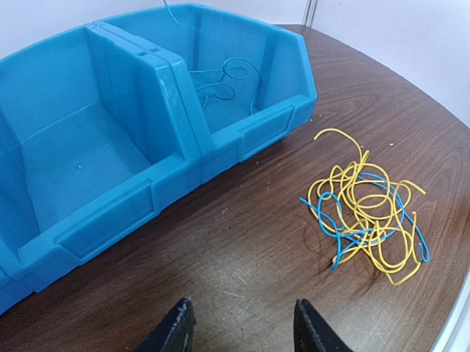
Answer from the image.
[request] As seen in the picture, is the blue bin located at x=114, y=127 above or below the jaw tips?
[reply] The blue bin located at x=114, y=127 appears above the jaw tips in the picture.
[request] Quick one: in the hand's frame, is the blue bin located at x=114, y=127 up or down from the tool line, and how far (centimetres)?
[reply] Shift 3.9 centimetres up.
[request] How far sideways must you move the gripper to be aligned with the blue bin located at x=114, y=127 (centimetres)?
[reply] 15.0 centimetres left, approximately.
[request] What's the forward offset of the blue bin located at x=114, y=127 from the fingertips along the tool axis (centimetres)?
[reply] Looks like 19.7 centimetres.
